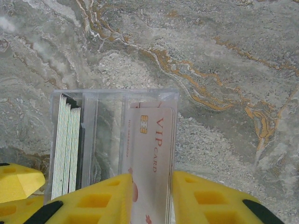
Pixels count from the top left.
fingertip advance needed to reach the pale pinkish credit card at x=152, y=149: 1.9cm
